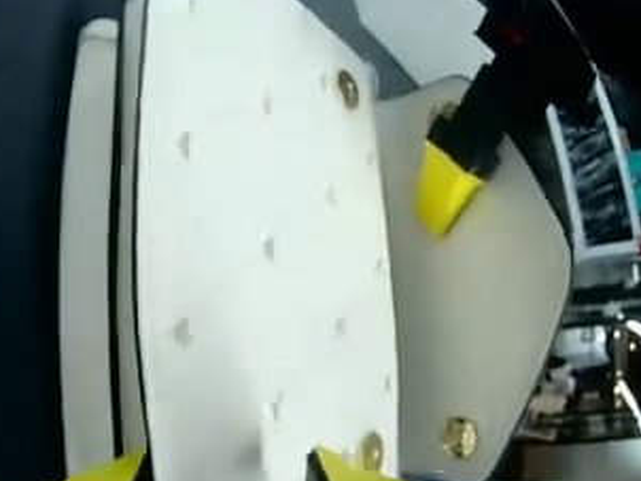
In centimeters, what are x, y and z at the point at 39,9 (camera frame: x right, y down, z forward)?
(-9.9, -9.2, 13.0)

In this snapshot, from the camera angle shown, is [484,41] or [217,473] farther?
[484,41]

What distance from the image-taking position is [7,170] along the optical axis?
0.375ft

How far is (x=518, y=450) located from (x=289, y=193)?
12.234ft

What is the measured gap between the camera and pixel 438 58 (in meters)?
0.52

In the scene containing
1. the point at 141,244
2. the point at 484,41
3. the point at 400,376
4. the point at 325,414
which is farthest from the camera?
the point at 400,376

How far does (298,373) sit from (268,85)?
0.10m

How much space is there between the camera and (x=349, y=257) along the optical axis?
172 mm

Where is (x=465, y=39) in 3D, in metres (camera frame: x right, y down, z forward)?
(0.180, -0.237, 0.478)

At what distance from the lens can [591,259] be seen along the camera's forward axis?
2.12 metres

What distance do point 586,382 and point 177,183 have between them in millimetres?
3608

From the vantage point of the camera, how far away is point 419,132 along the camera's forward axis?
214mm

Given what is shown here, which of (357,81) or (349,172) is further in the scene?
(357,81)

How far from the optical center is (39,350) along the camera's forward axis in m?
0.11

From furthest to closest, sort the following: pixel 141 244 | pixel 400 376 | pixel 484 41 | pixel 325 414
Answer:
pixel 400 376
pixel 484 41
pixel 325 414
pixel 141 244

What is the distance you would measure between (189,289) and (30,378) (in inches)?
2.41

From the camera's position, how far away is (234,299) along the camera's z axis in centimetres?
11.8

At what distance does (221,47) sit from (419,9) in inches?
14.89

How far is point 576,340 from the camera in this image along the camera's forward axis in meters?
2.97

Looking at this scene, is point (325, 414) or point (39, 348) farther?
point (325, 414)

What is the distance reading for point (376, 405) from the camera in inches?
6.78

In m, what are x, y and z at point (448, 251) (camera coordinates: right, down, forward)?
(0.058, 0.004, 0.198)

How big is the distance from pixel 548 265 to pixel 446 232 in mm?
51
